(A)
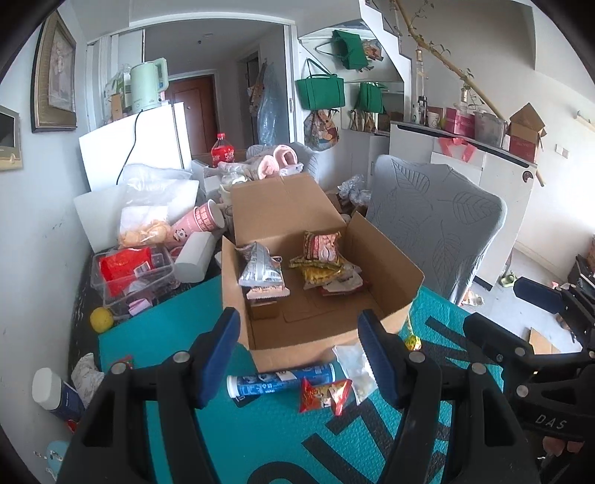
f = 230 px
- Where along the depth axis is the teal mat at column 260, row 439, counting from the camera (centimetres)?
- 21.7 cm.
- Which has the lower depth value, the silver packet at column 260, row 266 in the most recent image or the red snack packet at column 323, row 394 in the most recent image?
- The red snack packet.
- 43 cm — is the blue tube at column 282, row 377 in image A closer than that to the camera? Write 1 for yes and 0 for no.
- 1
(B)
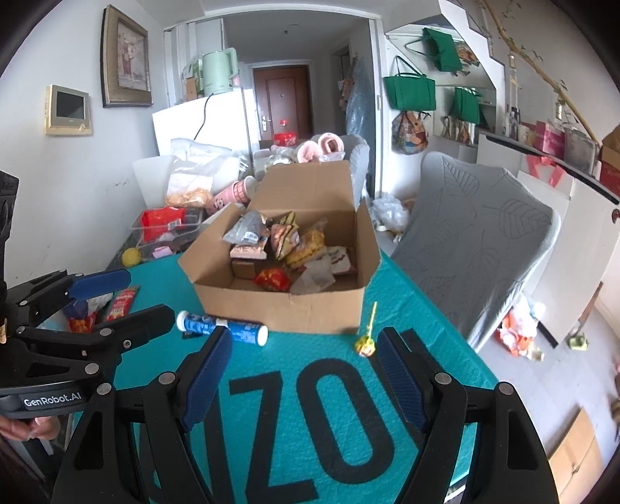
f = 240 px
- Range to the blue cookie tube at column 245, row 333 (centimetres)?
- 31.2 cm.
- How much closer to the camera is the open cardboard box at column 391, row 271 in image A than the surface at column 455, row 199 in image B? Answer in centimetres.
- 16.2 cm.
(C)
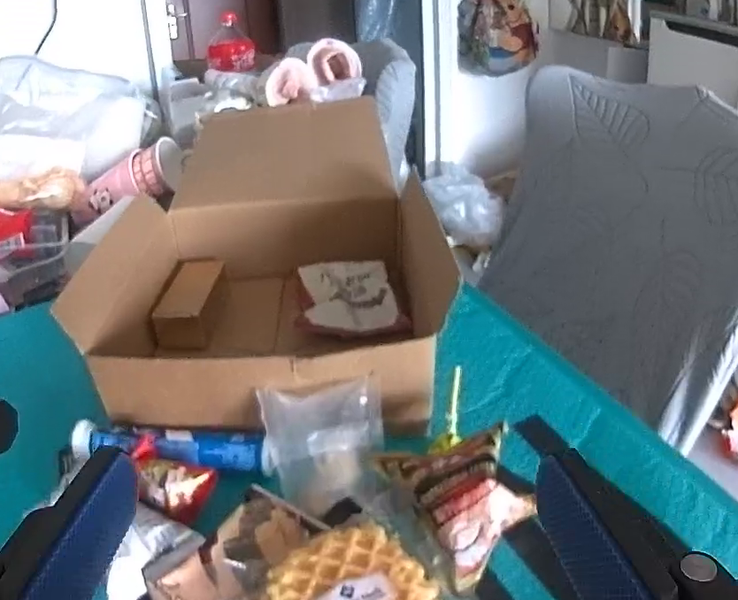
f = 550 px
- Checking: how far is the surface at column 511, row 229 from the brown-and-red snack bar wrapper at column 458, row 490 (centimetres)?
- 54.0 cm.
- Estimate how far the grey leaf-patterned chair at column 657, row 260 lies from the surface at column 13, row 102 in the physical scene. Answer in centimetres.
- 78.8 cm.
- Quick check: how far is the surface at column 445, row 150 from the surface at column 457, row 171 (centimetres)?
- 13.3 cm.
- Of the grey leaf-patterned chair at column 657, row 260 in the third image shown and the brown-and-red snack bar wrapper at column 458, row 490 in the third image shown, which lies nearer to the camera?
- The brown-and-red snack bar wrapper.
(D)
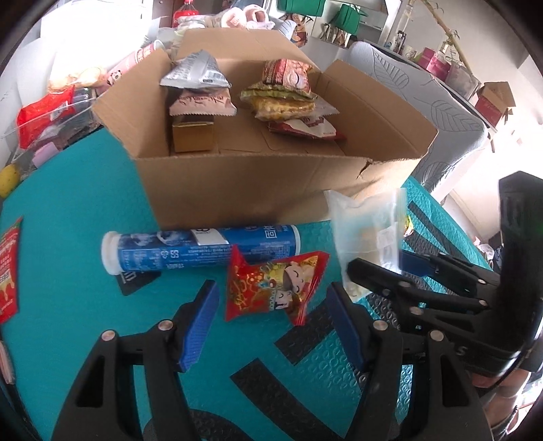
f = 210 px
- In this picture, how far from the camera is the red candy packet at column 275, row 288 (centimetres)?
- 11.9 cm.
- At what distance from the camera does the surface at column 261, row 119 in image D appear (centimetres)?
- 23.4 cm.
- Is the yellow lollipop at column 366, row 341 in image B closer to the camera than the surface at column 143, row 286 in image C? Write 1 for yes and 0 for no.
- 1
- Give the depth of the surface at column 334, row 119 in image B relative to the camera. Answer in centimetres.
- 281.4 cm.
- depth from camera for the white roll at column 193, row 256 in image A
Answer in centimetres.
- 47.2 cm.
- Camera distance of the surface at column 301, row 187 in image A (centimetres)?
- 57.5 cm.
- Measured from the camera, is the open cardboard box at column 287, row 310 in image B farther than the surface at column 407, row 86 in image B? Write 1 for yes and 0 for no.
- 0
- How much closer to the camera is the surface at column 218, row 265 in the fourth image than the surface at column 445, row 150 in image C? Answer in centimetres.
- 208.2 cm.
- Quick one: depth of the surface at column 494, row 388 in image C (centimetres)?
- 41.8 cm.
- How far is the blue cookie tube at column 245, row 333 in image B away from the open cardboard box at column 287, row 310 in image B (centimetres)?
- 6.8 cm.
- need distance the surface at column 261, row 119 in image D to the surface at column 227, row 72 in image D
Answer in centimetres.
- 10.2 cm.
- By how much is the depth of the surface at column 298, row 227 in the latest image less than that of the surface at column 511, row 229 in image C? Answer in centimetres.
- 56.2 cm.
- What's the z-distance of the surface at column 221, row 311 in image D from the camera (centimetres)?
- 13.6 cm.
